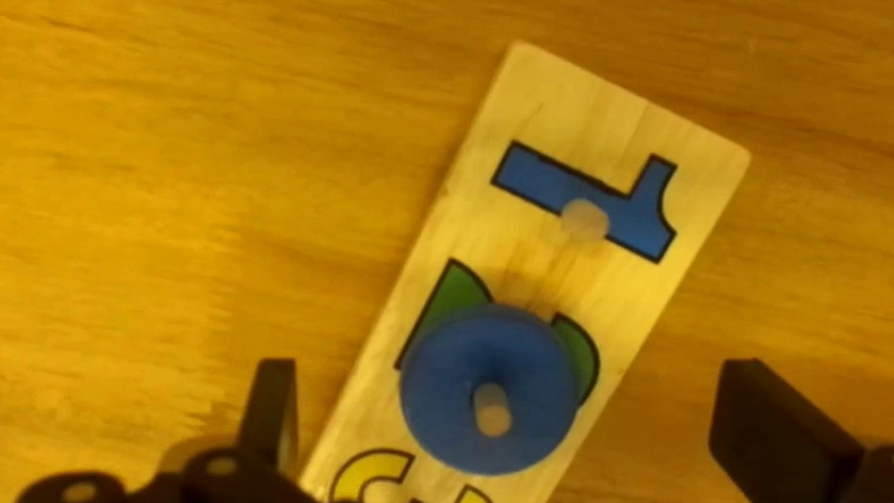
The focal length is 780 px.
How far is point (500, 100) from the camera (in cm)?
16.6
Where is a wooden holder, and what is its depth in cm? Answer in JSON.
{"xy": [540, 263], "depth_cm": 17.5}
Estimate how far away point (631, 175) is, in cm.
16.8
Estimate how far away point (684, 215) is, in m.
0.17
